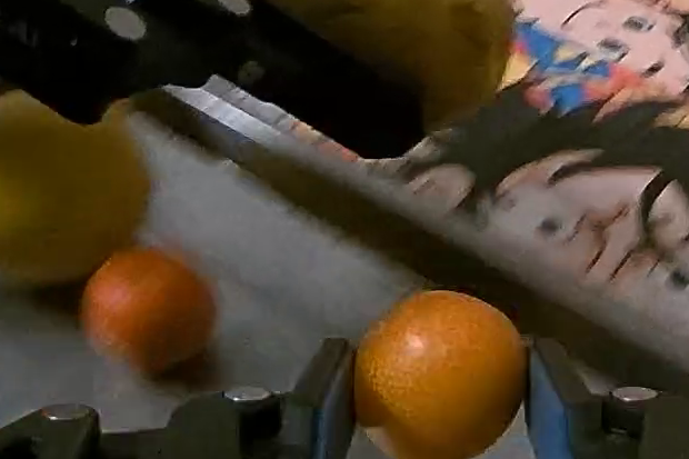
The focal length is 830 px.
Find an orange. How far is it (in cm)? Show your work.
Pixel: (440, 366)
Edge pixels: (376, 440), (502, 315)
Size in pixels = sqrt((502 - 376)^2 + (440 - 315)^2) = 177 px
Actual size ≈ 3.1 cm
Distance from the camera = focal length * actual size / size in pixels = 830 * 3.1 / 177 = 14.5 cm
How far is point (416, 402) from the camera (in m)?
0.14
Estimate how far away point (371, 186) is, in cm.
25.5
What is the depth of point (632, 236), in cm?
26.5
